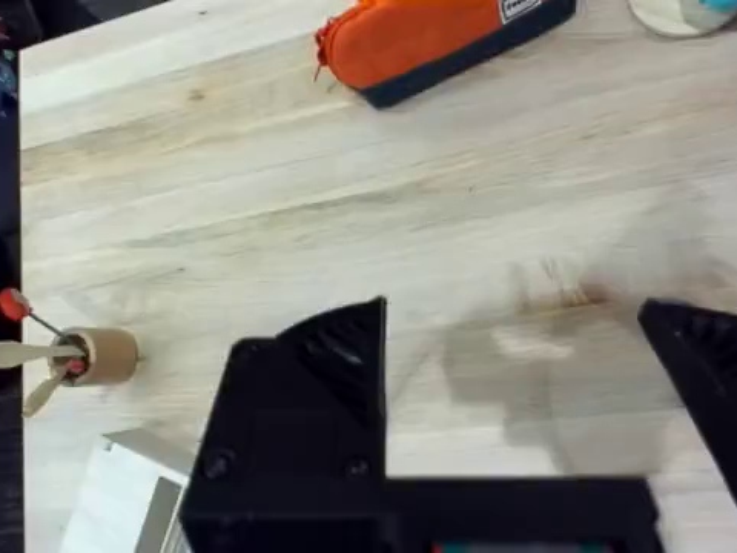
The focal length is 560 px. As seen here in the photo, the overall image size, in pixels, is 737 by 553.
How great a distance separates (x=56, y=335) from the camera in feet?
2.073

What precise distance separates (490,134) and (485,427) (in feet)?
0.864

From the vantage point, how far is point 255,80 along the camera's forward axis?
59.8cm

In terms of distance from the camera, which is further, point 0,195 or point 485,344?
point 0,195

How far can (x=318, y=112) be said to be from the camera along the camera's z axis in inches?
22.42

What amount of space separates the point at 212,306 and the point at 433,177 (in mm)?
258

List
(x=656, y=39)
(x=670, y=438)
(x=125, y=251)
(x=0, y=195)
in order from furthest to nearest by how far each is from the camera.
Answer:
1. (x=0, y=195)
2. (x=125, y=251)
3. (x=656, y=39)
4. (x=670, y=438)

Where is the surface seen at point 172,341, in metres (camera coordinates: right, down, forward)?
(-0.202, 0.068, 0.585)

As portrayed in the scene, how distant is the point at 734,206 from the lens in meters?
0.442

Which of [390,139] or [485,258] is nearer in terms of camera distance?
[485,258]

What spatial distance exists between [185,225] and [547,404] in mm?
404

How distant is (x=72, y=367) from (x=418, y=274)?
1.140ft

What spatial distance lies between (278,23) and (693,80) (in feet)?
1.333

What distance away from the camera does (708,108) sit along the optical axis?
458 millimetres

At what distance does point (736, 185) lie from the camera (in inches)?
17.47

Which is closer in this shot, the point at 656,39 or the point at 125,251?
the point at 656,39

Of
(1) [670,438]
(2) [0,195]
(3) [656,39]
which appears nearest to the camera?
(1) [670,438]

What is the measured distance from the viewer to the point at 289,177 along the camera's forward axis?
57.0cm

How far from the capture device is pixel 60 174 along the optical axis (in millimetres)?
662

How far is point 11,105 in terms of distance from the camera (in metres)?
1.325

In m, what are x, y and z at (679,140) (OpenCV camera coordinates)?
(0.261, -0.114, 0.461)

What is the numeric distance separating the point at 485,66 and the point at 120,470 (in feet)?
1.659

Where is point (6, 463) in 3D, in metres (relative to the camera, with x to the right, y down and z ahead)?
(-1.021, 0.528, 1.610)
